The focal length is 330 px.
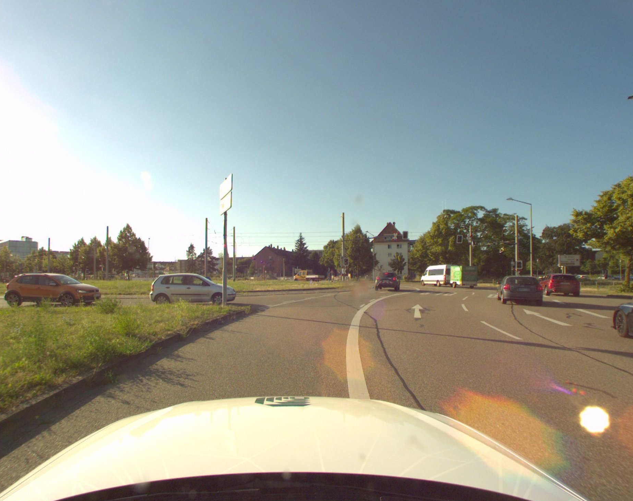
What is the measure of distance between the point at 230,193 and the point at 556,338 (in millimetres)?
10259

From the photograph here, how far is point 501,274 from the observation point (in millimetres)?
69113

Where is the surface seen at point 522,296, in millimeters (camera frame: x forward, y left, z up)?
(17244, -9733, -2244)

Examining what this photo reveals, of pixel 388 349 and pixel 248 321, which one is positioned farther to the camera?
pixel 248 321

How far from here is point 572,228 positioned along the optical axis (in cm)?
3113

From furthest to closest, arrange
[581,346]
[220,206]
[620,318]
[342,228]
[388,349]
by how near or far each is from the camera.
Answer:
[342,228] > [220,206] > [620,318] > [581,346] > [388,349]

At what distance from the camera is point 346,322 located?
10.4 metres

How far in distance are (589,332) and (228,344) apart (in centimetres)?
993

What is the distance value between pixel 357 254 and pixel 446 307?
5535 centimetres

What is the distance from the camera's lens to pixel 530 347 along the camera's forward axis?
305 inches

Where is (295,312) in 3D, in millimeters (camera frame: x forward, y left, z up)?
(12558, 901, -2324)

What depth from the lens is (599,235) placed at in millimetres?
30540

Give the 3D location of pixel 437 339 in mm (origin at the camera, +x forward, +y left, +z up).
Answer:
(8133, -2774, -2087)

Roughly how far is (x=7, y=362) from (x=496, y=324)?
40.0ft

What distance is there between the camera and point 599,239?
102 ft

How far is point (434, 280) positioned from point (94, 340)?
42.8m

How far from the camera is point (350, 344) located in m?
7.27

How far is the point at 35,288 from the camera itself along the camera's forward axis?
518 inches

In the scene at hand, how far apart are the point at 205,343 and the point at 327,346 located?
2533 mm

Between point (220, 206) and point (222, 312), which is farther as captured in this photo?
point (220, 206)

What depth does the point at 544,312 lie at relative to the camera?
1484 cm

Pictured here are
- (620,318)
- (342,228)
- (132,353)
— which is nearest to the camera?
(132,353)

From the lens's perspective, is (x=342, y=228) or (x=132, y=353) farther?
(x=342, y=228)
